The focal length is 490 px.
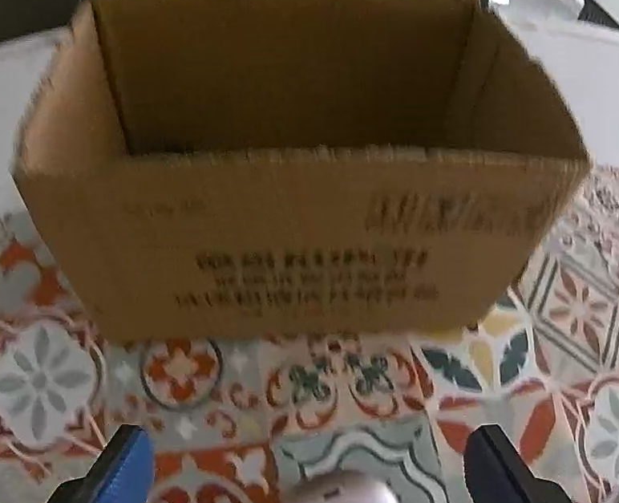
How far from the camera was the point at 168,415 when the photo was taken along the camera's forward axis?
0.26m

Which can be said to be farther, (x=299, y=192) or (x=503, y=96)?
(x=503, y=96)

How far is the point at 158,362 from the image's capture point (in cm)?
27.3

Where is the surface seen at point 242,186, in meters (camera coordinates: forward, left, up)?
(0.170, 0.023, 0.023)

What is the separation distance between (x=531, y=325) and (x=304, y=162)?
0.718 feet

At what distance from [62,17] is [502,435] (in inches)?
25.12

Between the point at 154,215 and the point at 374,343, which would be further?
the point at 374,343

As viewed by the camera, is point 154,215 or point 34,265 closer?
point 154,215

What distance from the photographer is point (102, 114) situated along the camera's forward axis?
0.27 m

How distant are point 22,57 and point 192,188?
1.499 feet

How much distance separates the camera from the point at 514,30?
1.793ft

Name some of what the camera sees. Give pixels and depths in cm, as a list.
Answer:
- corrugated cardboard box [299, 232]: 19.5 cm

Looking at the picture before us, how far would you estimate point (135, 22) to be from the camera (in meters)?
0.25

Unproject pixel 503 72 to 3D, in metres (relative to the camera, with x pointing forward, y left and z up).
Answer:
(0.243, -0.105, 0.100)

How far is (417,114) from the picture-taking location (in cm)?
32.5

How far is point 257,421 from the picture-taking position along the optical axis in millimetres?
258

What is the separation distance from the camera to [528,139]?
0.734 feet

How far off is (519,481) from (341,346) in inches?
8.07
